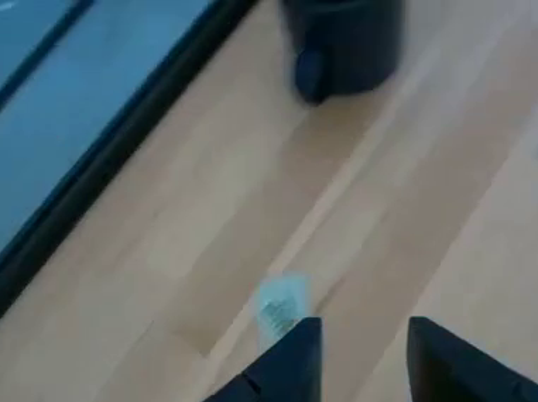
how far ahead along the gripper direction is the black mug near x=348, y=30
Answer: around 8.4 inches
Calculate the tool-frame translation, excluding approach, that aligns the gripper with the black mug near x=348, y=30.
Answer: right: 0.5 inches and up: 3.6 inches
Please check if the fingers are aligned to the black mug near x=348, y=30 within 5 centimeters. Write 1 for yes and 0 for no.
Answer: 0
